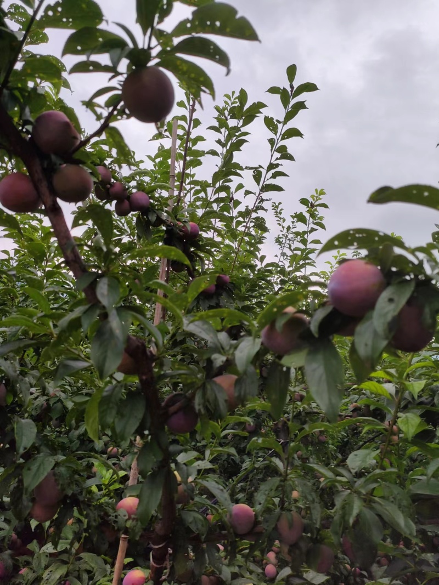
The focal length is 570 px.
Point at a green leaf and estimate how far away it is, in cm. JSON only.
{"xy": [360, 240], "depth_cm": 53.5}
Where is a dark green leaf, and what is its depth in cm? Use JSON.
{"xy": [325, 376], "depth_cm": 51.3}
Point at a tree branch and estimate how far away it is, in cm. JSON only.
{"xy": [99, 129], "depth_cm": 62.3}
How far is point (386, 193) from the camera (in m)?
0.499
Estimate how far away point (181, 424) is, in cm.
67.4
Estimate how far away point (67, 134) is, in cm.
63.4
